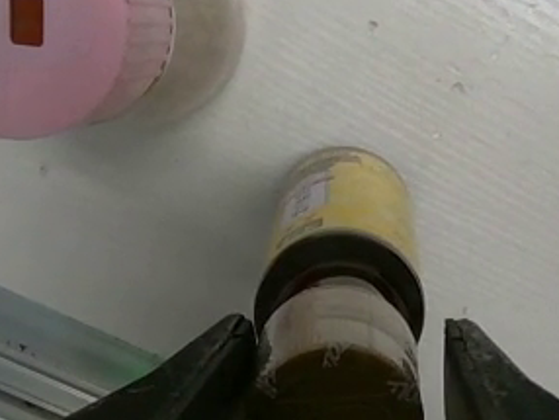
**Question:** From this vantage point, how far off is the surface at <323, 139>? Use centimeters. Just the number.
**Answer:** 26

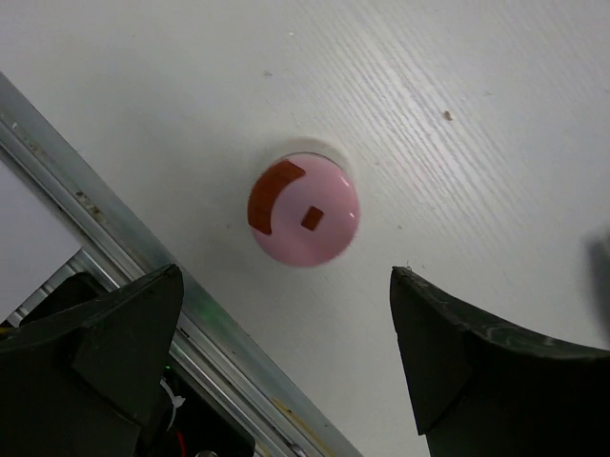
**Question:** From this vantage point, how far off is the surface at <589, 192>? Use centimeters. Just the number.
**Answer:** 25

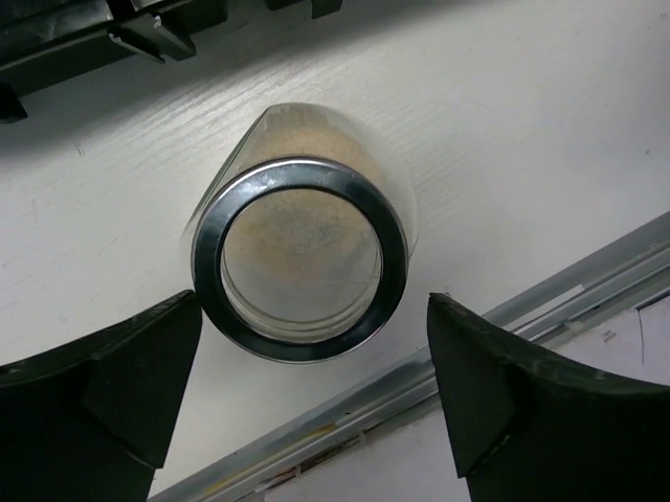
**Question:** From this vantage point, how far off is the surface at <371, 425>? Use centimeters. Just the number.
**Answer:** 27

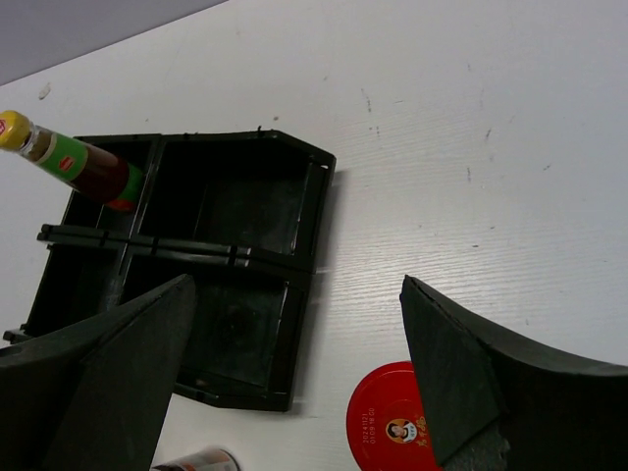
**Question:** From this vantage point, how far off is the surface at <485, 283>? Use centimeters. Just the number.
**Answer:** 33

